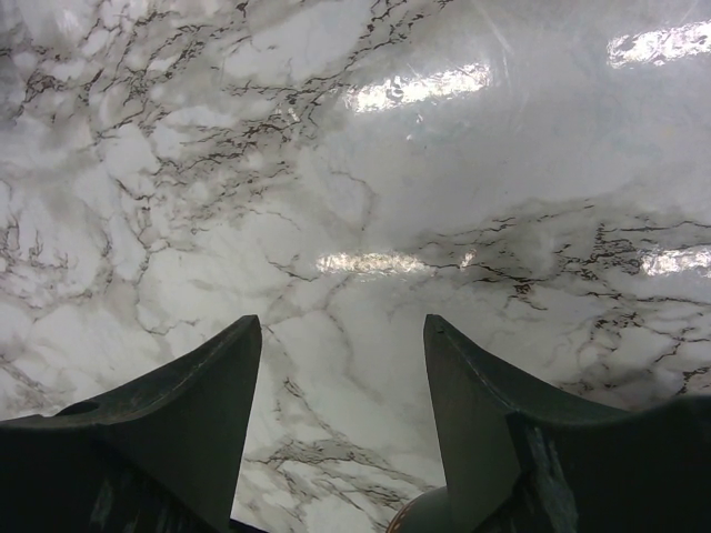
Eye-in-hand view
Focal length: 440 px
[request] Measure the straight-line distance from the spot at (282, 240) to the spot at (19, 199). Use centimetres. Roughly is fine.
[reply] Around 23cm.
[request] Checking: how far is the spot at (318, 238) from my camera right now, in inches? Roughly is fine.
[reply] Around 8in.
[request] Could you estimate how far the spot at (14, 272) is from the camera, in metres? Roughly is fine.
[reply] Around 0.34m.
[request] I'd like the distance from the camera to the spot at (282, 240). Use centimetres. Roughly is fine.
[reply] Around 21cm.
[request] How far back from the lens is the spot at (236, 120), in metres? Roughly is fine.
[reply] Around 0.20m.
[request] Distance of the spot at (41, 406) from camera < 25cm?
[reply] No.
